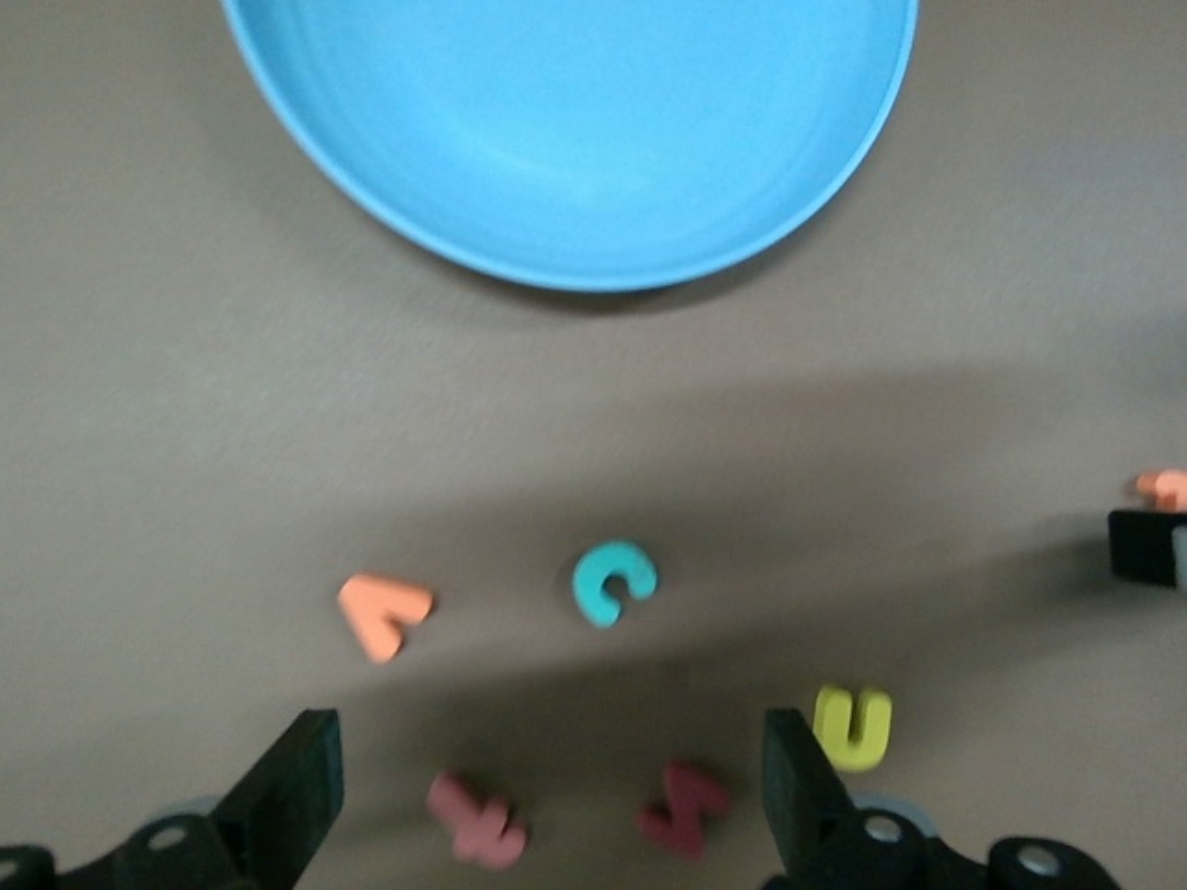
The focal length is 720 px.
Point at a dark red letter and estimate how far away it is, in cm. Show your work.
Pixel: (685, 809)
Opposite edges: (664, 844), (706, 773)
Size in the image = √((706 − 664)² + (844 − 773)²) = 82 px
Real size ≈ 2.5 cm
Depth = focal length × real size ÷ size in the image = 720 × 2.5 ÷ 82 = 22.0 cm
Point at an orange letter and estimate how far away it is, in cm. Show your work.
Pixel: (382, 614)
Opposite edges: (346, 580), (403, 627)
Size in the image = √((403 − 346)² + (627 − 580)²) = 74 px
Real size ≈ 2.3 cm
Depth = focal length × real size ÷ size in the image = 720 × 2.3 ÷ 74 = 22.4 cm
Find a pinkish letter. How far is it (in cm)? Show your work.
Pixel: (479, 816)
Opposite edges: (428, 803), (522, 850)
Size in the image = √((522 − 428)² + (850 − 803)²) = 105 px
Real size ≈ 3.2 cm
Depth = focal length × real size ÷ size in the image = 720 × 3.2 ÷ 105 = 21.9 cm
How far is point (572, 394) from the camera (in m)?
0.225
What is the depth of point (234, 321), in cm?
21.0
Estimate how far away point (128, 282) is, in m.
0.205
